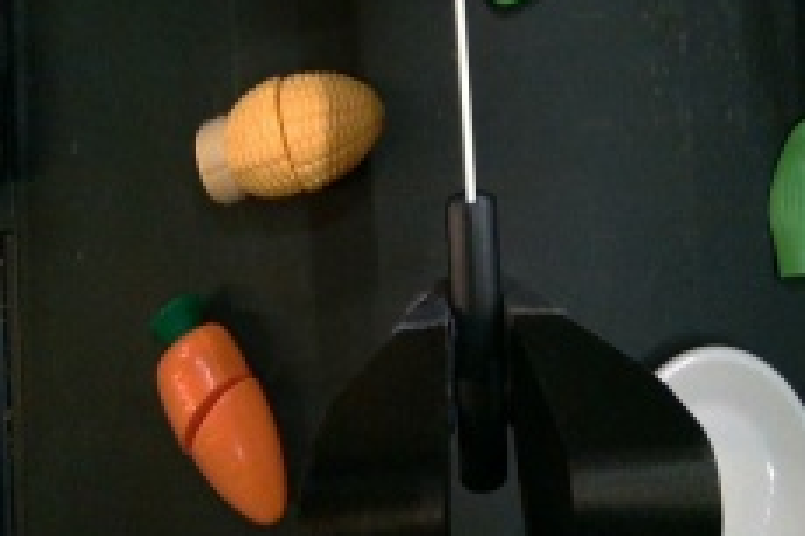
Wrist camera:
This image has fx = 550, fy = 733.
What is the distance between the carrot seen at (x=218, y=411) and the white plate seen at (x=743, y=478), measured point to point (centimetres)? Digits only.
23.0
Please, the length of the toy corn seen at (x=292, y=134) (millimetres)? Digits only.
77
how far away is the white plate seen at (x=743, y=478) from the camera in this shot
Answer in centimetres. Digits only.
24.8
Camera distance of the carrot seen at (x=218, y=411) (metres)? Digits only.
0.217
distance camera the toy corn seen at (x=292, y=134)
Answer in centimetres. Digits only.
21.7
